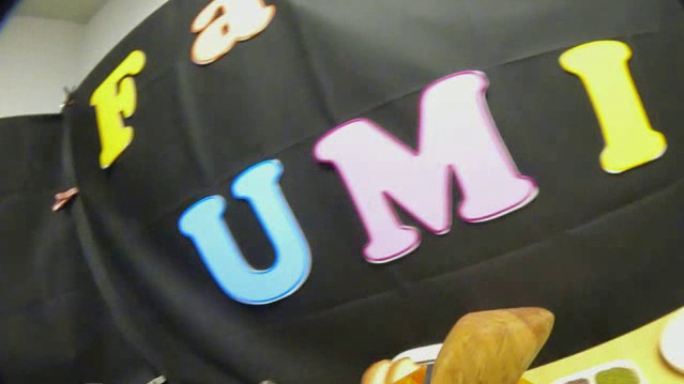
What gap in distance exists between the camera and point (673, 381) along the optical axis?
237 millimetres

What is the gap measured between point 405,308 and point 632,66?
2.568 ft

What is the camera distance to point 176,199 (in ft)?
2.955

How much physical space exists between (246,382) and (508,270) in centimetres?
80.9

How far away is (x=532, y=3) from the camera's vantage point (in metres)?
0.570

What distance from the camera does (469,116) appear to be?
615mm

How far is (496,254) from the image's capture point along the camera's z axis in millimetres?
599

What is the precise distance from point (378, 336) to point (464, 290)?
0.741 feet

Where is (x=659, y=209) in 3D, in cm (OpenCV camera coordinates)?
(63.5, 3.0, 47.3)

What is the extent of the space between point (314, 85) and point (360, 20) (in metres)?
0.198

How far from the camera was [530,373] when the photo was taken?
485mm

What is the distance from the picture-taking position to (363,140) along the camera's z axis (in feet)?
2.256

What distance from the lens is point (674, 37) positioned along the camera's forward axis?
1.436 feet

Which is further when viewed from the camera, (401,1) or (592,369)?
(401,1)

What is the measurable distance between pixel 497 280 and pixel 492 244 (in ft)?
0.281

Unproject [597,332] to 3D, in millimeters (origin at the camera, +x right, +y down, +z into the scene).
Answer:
(517, 344, 515)

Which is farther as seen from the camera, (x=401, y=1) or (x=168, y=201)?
(x=168, y=201)

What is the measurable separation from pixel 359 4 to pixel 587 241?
30.97 inches

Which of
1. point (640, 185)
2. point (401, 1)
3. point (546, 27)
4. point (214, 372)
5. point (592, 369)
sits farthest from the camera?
point (214, 372)

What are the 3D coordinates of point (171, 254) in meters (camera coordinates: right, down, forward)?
(-0.521, 0.187, 0.915)

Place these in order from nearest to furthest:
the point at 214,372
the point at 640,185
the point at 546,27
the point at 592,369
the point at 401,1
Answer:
the point at 592,369 < the point at 640,185 < the point at 546,27 < the point at 401,1 < the point at 214,372

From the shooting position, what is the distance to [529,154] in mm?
579
